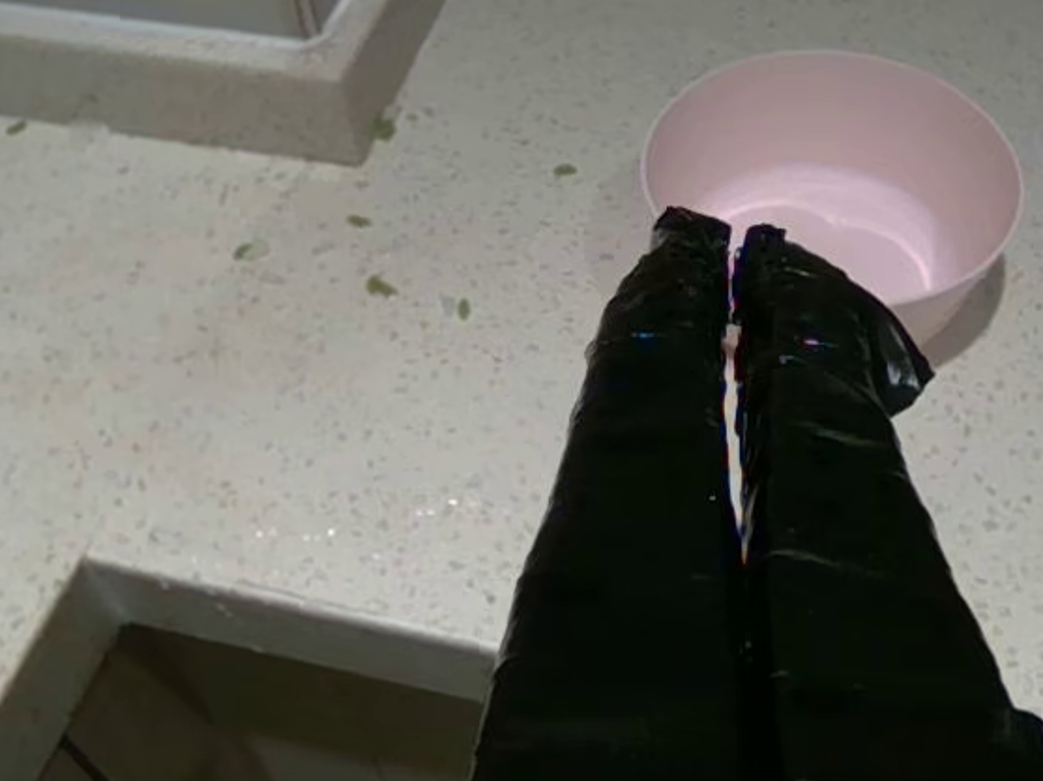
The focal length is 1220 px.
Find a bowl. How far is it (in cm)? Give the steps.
Pixel: (832, 176)
Endpoints: (686, 87), (1005, 245)
Apparent span = sqrt((1005 - 686)**2 + (245 - 87)**2) = 356 px
True span ~ 12.6 cm
Depth = focal length * true span / apparent span = 1220 * 12.6 / 356 = 43.2 cm
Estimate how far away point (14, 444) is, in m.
0.373
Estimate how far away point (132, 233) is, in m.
0.425
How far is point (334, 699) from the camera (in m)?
0.405
